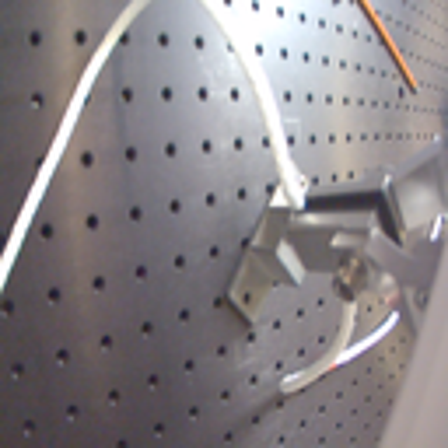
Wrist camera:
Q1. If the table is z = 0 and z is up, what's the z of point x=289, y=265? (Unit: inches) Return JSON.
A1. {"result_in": 1.1}

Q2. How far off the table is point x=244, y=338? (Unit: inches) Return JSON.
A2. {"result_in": 0.0}

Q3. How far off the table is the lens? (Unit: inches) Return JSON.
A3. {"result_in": 7.6}

